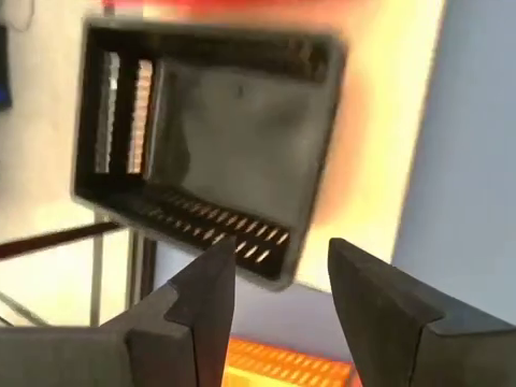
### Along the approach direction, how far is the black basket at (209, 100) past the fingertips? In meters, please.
0.136 m.

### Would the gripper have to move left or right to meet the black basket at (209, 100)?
Hmm, left.

